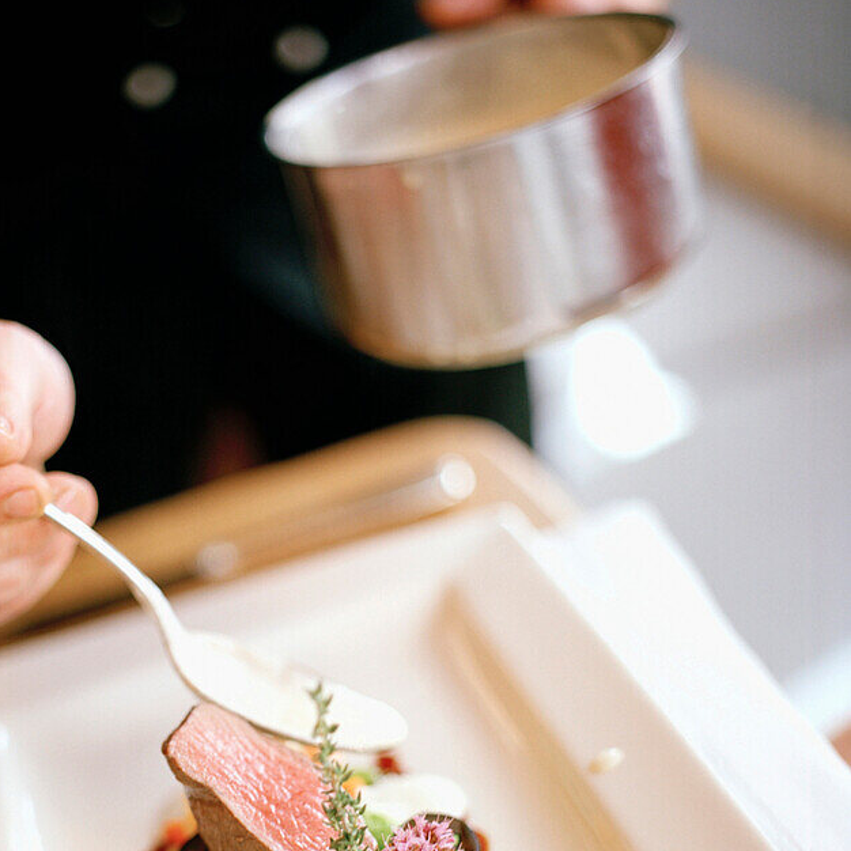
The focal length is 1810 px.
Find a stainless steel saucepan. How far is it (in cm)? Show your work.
Pixel: (492, 182)
Opposite edges: (310, 242), (687, 123)
Size in the image = √((687 − 310)² + (242 − 123)²) = 395 px
Actual size ≈ 12.6 cm
Depth = focal length × actual size ÷ size in the image = 1810 × 12.6 ÷ 395 = 57.7 cm
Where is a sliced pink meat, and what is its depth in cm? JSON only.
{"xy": [264, 824], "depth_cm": 50.4}
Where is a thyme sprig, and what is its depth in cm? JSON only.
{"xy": [348, 821], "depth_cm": 49.5}
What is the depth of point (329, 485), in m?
0.76
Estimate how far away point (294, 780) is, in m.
0.53
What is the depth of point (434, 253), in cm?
56.6
